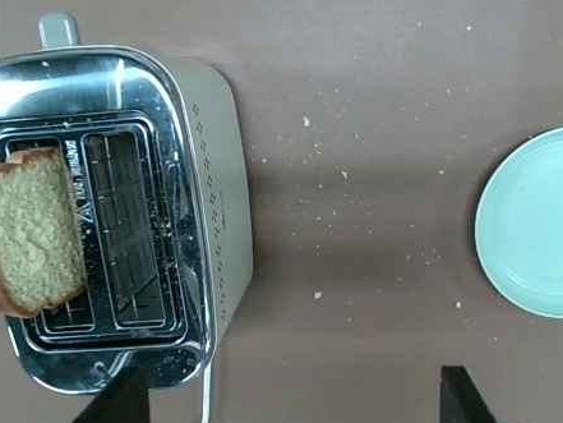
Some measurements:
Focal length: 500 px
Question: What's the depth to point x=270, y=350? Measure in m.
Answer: 0.561 m

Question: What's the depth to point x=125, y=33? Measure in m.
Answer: 0.495 m

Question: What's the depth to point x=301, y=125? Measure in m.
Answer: 0.496 m

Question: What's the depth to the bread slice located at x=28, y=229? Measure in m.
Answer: 0.333 m

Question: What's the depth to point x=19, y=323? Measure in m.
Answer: 0.370 m

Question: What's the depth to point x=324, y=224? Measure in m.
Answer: 0.518 m

